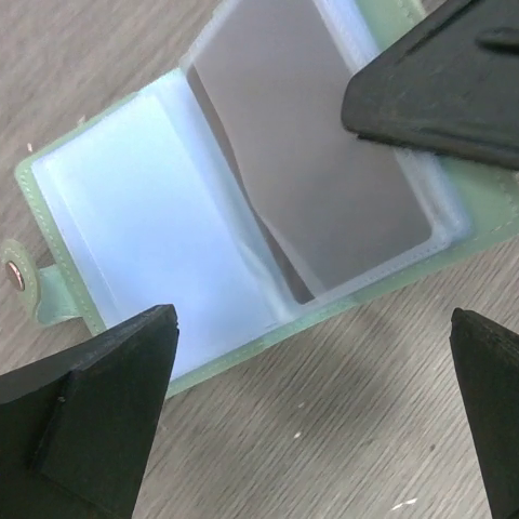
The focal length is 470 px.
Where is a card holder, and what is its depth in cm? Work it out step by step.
Position in the image: (173, 191)
Endpoints: (183, 58), (308, 326)
Apparent size = sqrt((308 - 183)^2 + (326 - 58)^2) = 296 px
True size: about 9.4 cm
Distance = focal length * true size / apparent size = 470 * 9.4 / 296 = 14.9 cm
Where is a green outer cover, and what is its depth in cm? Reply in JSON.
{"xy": [484, 183], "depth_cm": 10.5}
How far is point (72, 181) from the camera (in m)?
0.158
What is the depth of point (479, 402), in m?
0.123
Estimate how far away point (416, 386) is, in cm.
18.8
